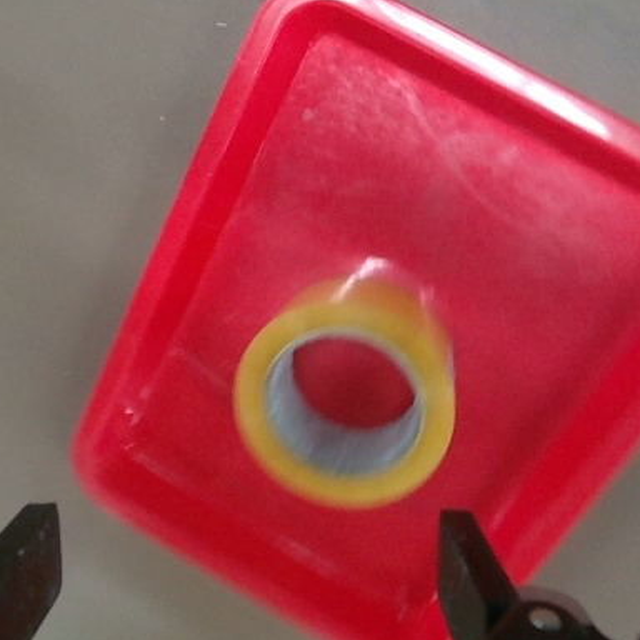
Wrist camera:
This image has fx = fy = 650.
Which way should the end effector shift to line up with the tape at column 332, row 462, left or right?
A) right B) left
A
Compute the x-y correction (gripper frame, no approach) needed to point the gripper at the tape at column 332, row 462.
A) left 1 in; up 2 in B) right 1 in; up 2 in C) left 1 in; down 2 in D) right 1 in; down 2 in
D
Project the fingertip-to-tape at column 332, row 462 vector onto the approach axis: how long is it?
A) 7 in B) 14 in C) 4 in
A
